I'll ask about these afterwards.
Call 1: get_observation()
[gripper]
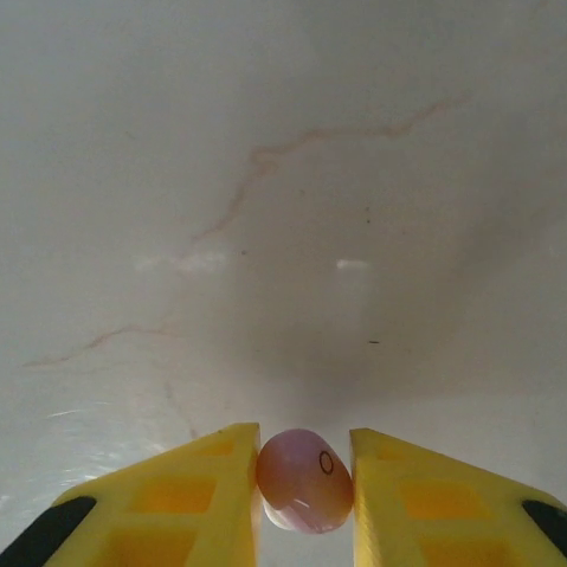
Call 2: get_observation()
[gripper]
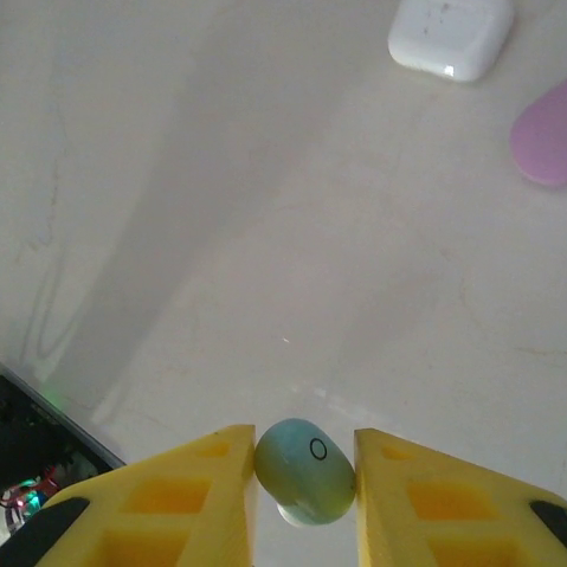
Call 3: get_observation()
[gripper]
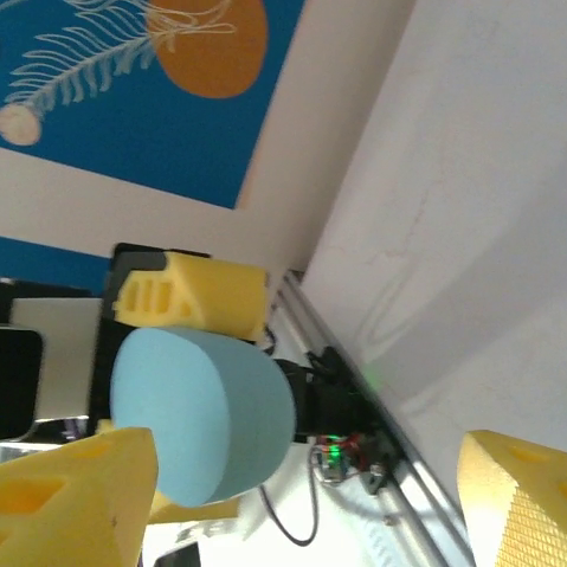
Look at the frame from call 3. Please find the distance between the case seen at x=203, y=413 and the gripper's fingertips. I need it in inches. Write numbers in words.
One inch.
